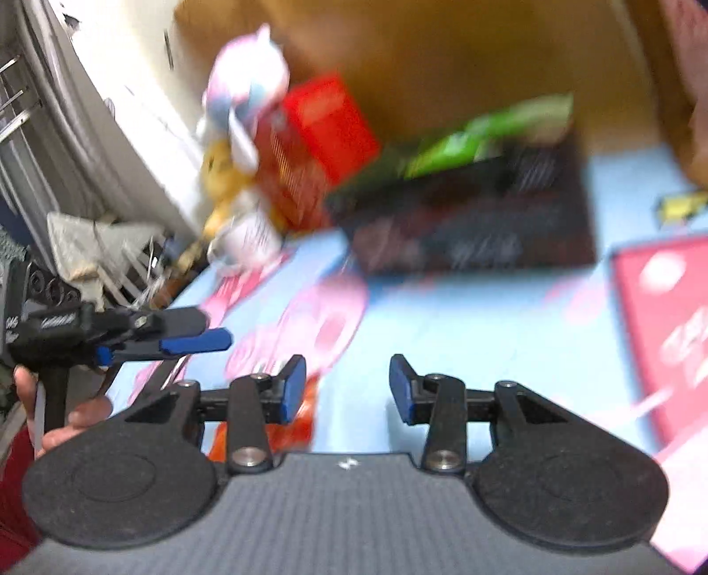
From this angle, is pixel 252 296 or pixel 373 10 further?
pixel 252 296

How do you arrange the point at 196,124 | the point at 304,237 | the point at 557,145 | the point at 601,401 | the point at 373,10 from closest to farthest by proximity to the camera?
the point at 601,401 → the point at 557,145 → the point at 373,10 → the point at 304,237 → the point at 196,124

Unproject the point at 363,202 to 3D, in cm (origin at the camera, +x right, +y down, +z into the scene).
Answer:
(1.5, -6.3, 25.0)

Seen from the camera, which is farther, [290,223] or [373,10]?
[290,223]

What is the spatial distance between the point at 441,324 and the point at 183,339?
0.164 metres

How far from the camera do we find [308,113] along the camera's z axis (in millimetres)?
383

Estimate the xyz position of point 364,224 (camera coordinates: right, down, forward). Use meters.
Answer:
(0.016, -0.049, 0.265)

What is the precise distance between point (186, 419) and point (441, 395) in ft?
0.223

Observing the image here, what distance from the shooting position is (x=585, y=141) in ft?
0.903

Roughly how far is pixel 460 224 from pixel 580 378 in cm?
12.6

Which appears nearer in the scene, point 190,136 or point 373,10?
point 373,10

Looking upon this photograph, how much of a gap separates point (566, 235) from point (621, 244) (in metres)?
0.047

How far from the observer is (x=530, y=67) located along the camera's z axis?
25.8 cm

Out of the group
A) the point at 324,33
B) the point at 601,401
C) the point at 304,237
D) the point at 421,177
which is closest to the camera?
the point at 601,401

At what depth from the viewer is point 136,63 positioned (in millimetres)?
633

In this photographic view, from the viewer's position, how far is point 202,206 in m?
0.816

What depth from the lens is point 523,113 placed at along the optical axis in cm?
22.7

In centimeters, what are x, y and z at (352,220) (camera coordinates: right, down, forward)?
(0.6, -5.3, 27.1)

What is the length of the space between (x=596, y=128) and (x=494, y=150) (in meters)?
0.234

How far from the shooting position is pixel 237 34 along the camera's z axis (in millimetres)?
441

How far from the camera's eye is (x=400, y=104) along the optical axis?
0.395 m

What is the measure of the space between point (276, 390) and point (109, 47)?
1060 mm

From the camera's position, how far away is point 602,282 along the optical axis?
150 mm
